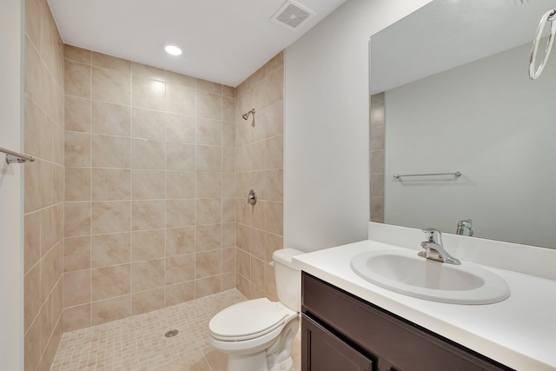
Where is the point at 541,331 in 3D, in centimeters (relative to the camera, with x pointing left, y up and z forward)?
(-56, -31, 51)

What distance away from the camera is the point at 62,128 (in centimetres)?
185

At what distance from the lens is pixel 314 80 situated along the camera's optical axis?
1.68 m

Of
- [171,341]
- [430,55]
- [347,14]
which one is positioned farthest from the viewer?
[171,341]

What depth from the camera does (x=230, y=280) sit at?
8.81ft

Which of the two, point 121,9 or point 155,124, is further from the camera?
point 155,124

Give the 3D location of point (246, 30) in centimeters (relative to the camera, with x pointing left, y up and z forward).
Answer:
(23, 111, 172)

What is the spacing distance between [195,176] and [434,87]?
83.1 inches

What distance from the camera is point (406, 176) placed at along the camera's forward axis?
1.18 m

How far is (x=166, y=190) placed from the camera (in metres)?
2.31

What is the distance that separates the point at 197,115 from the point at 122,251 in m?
1.46

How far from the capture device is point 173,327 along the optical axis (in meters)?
2.04

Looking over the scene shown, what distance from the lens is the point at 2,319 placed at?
2.73ft

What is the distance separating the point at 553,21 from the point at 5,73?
76.8 inches

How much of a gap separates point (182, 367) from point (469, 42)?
237 cm

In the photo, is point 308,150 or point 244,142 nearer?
point 308,150

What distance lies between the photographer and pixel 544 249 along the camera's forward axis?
2.58ft

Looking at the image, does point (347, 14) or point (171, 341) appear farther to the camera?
point (171, 341)

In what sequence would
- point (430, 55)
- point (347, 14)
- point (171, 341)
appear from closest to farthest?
point (430, 55) → point (347, 14) → point (171, 341)

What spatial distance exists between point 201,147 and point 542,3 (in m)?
2.40

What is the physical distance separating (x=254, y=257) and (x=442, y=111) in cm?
193

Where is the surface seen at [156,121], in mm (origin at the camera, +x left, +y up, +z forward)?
(1141, 605, 2256)

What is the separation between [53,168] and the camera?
1604 millimetres
